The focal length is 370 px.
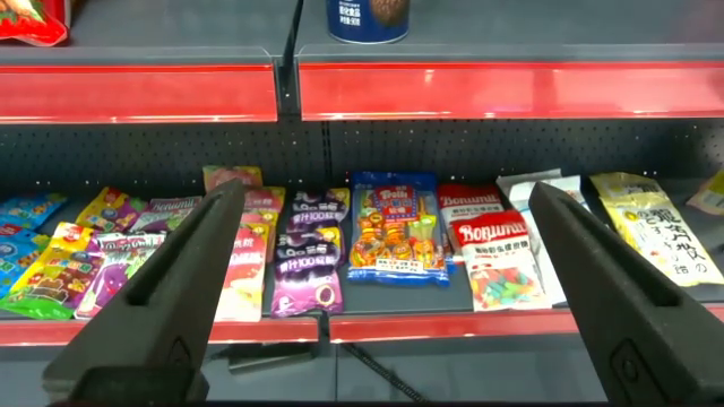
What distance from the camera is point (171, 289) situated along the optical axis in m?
0.086

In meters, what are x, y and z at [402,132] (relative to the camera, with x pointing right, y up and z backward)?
(0.079, 0.140, -0.666)

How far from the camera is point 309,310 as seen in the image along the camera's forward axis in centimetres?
56.0

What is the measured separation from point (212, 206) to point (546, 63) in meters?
0.253

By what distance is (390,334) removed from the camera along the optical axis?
1.879ft

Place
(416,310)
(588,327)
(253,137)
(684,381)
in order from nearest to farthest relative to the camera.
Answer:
(684,381)
(588,327)
(416,310)
(253,137)

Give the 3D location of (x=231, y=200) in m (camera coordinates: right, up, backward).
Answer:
(-0.041, 0.003, -0.121)

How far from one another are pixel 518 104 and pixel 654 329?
230 millimetres

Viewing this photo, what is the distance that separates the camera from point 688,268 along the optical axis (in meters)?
0.609

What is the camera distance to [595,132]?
0.684m

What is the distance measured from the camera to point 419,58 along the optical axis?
10.30 inches

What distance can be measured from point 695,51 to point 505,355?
2.672ft

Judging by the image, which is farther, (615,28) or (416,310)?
(416,310)

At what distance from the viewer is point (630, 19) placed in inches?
12.25

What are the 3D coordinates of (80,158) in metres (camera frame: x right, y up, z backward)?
(-0.519, 0.098, -0.697)

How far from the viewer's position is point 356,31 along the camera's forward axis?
0.883 feet

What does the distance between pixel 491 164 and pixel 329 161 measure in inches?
12.49

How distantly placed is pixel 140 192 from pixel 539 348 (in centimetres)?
98.9

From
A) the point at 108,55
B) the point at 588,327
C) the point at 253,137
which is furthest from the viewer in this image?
the point at 253,137

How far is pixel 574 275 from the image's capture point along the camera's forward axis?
0.330 feet

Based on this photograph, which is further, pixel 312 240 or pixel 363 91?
pixel 312 240

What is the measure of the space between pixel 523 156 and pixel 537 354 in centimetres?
52.0

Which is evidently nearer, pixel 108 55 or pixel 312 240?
pixel 108 55
